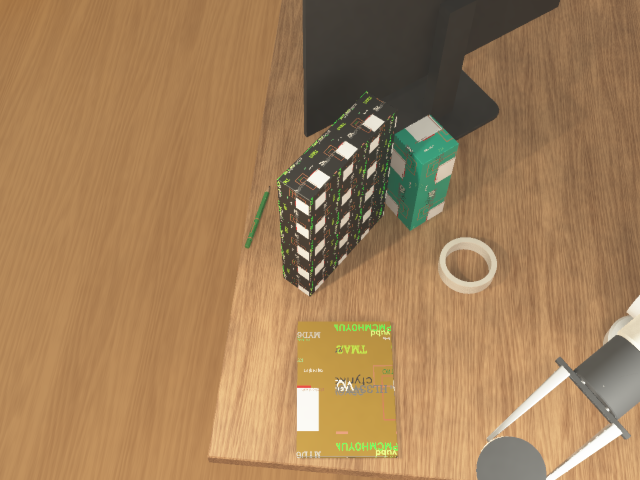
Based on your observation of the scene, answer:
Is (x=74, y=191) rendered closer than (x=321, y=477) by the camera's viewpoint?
No

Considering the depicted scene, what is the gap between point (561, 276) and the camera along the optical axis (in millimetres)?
1358

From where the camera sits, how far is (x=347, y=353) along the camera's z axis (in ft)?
4.174

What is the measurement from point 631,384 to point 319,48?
660 mm

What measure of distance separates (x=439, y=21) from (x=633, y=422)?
2.270 feet

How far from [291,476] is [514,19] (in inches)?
46.48

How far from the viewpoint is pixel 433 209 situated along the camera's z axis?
1.393 meters

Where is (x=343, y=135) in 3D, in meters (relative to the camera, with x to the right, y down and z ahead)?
(0.033, -0.147, 1.153)

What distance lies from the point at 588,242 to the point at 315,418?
1.841ft

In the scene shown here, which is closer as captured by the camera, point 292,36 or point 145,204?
point 292,36

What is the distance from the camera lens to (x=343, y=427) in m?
1.211

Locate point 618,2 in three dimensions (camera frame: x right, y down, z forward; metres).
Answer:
(0.620, -0.493, 1.697)

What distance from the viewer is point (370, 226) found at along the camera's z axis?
4.562 feet

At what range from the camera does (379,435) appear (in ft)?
3.953

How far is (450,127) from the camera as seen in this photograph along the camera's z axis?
1508mm

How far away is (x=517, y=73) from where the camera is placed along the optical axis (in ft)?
5.223

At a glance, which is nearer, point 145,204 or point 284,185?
point 284,185
